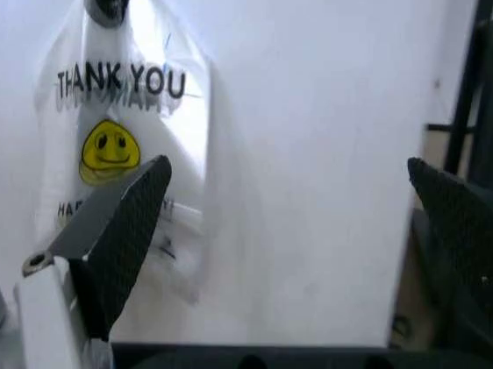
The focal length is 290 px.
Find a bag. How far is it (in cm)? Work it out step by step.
Position in the image: (123, 88)
Opposite edges: (38, 118), (207, 126)
Apparent size = √((207 - 38)² + (126 - 118)²) = 169 px
Real size ≈ 26.7 cm
Distance from the camera = focal length × real size / apparent size = 290 × 26.7 / 169 = 45.8 cm
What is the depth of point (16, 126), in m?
0.462
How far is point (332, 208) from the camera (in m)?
0.505
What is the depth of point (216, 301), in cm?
53.8
